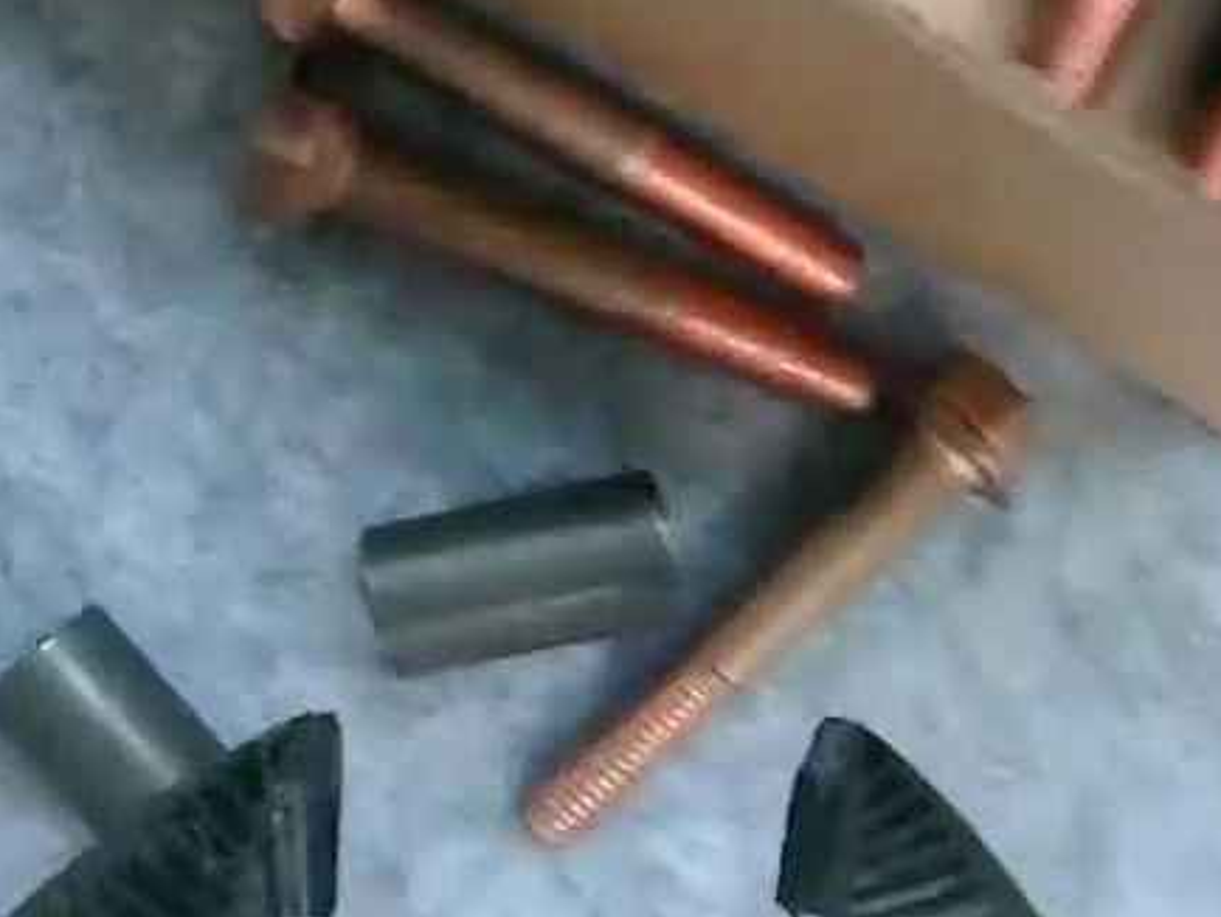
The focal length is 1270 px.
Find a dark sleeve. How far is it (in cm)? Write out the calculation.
Location: (516, 572)
Edges: (365, 601), (669, 545)
Size in pixels = √((669 - 365)² + (601 - 545)²) = 309 px
True size ≈ 3.3 cm
Depth = focal length · true size / size in pixels = 1270 · 3.3 / 309 = 13.6 cm
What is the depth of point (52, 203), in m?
0.143
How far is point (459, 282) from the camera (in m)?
0.143
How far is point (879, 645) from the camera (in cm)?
14.7
